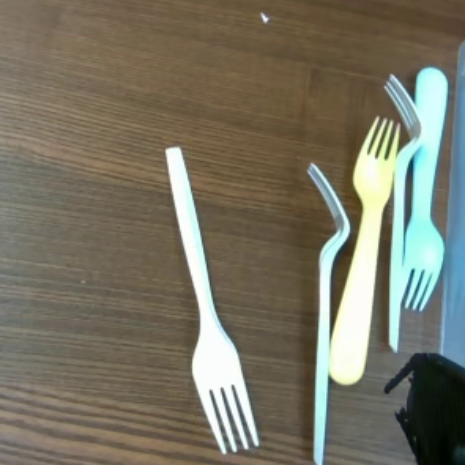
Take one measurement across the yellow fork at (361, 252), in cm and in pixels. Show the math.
Physical size ≈ 16.6 cm
Opposite edges: (342, 384), (382, 119)
Size in pixels = sqrt((382 - 342)^2 + (384 - 119)^2) = 268 px
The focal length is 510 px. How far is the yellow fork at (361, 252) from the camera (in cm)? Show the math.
Distance from the camera = focal length * physical size / size in pixels = 510 * 16.6 / 268 = 31.6 cm
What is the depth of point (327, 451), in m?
0.28
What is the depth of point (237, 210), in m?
0.30
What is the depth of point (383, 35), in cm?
34.5
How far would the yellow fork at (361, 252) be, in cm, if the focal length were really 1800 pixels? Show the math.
Distance from the camera = focal length * physical size / size in pixels = 1800 * 16.6 / 268 = 111.5 cm
